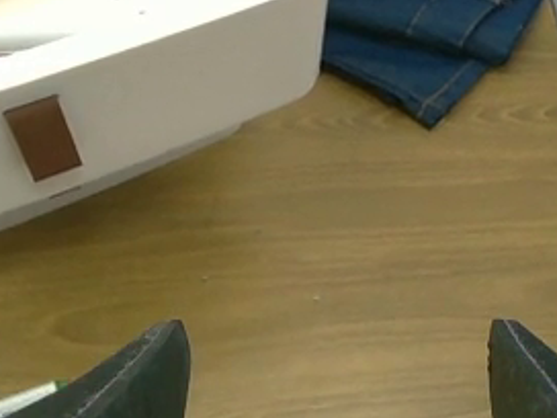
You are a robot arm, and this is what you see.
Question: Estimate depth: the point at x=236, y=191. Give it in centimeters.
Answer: About 53.8 cm.

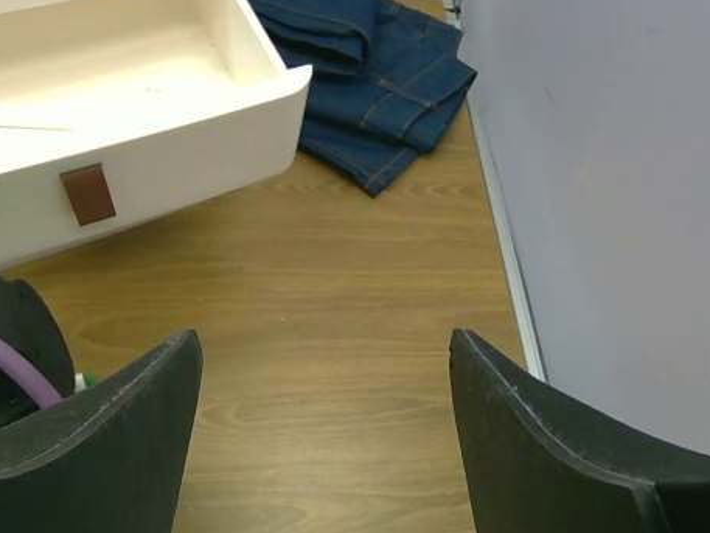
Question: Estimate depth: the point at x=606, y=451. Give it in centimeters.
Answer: About 7.6 cm.

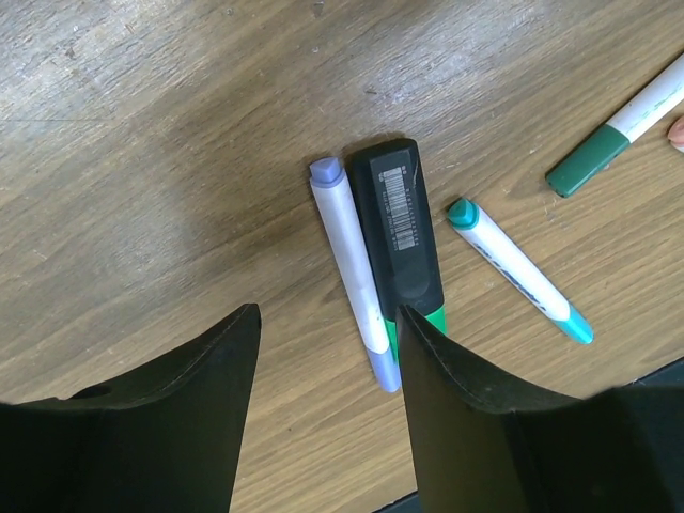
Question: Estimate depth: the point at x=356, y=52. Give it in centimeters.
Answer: About 13.4 cm.

